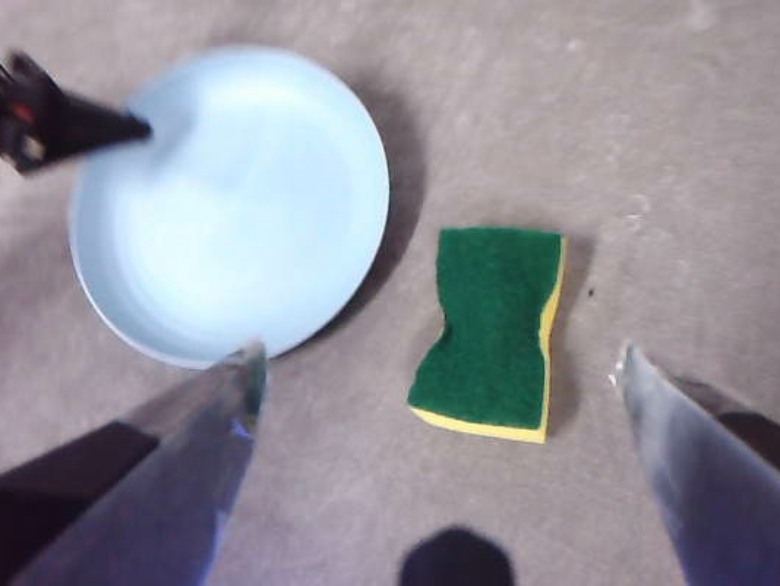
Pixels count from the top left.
<question>Distance and direction, both horizontal and vertical, from the gripper's aim to the sponge at pixel column 482, row 380?
A. 1.8 cm right, 10.6 cm down
B. 1.8 cm right, 10.6 cm up</question>
<answer>A.</answer>
<question>can u tell if the plate at pixel column 227, row 230 is left or right of gripper
A. right
B. left</question>
<answer>B.</answer>
<question>How far should the end effector advance along its axis to be level with the plate at pixel column 227, row 230?
A. 20.6 cm
B. 14.4 cm
C. 10.0 cm
D. 29.5 cm</question>
<answer>D.</answer>
<question>What is the projected distance from the fingertips to the sponge at pixel column 482, row 380 along the approach direction?
A. 15.1 cm
B. 8.5 cm
C. 4.8 cm</question>
<answer>A.</answer>
